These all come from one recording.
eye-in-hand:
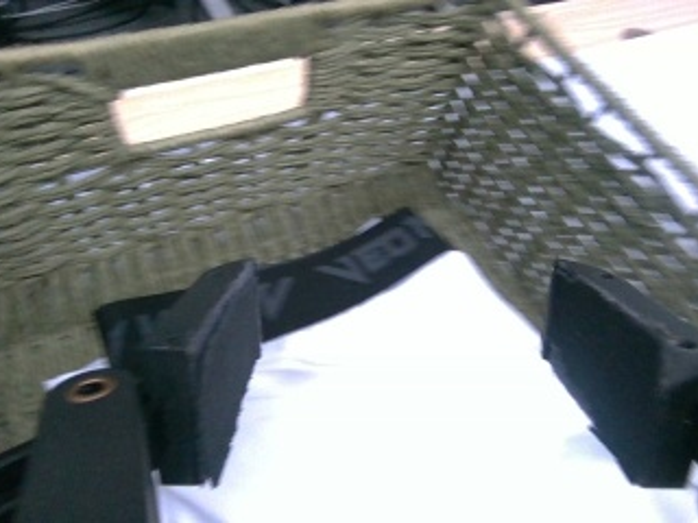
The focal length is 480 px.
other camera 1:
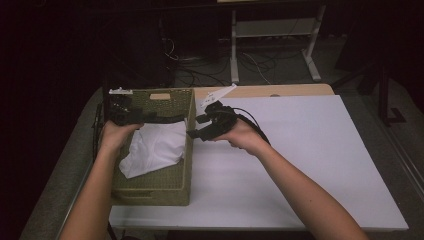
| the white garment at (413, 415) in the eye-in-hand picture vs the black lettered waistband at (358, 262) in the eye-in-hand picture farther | the black lettered waistband |
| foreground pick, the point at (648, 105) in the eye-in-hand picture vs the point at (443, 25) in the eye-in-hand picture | the point at (443, 25) in the eye-in-hand picture |
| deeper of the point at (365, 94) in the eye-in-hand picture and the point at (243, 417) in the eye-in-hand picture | the point at (365, 94) in the eye-in-hand picture |
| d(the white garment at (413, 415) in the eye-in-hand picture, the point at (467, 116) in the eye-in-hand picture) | 16cm |
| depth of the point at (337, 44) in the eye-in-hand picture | 20cm |
